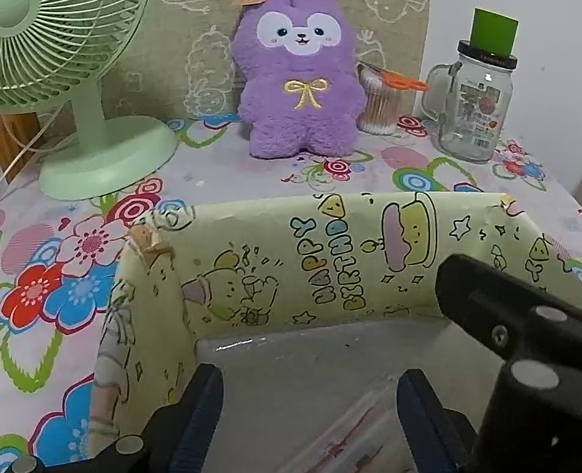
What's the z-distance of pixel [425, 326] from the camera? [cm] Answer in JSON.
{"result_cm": 21.6}
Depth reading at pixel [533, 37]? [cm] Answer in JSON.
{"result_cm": 44.4}
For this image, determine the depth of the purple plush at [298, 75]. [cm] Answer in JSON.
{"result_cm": 36.0}
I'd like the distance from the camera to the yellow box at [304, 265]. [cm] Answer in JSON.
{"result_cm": 18.5}
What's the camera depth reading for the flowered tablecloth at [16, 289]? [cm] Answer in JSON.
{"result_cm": 25.0}
